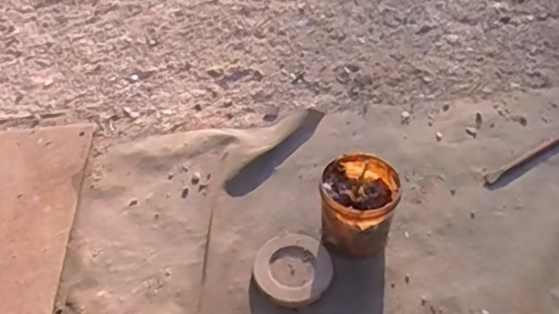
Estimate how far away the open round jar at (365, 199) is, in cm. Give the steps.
Edges: (359, 153), (359, 257)
True span ~ 16.6 cm
Apparent span = 257 - 153 = 104 px
Focal length ~ 570 px
Distance from the camera = focal length * true span / apparent span = 570 * 16.6 / 104 = 91.0 cm
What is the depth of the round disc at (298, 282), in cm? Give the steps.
Edges: (252, 270), (333, 270)
True span ~ 12.8 cm
Apparent span = 333 - 252 = 81 px
Distance from the camera = focal length * true span / apparent span = 570 * 12.8 / 81 = 90.1 cm
